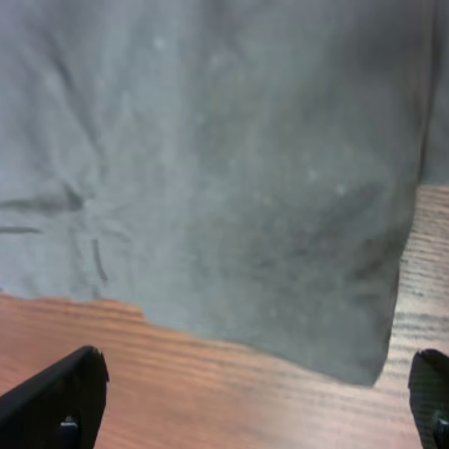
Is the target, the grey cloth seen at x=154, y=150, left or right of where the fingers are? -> left
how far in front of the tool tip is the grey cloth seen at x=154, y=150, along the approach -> 9.3 centimeters
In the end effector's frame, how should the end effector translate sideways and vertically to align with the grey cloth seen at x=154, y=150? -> left: 4.3 centimeters; up: 2.9 centimeters
